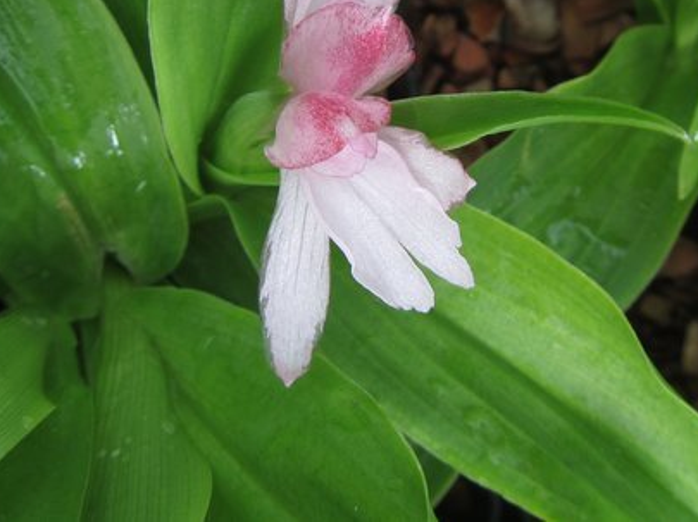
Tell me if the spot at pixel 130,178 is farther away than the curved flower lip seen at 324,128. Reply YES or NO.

YES.

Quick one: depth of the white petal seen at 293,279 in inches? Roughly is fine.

9 inches.

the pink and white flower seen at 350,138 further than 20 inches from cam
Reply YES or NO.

NO.

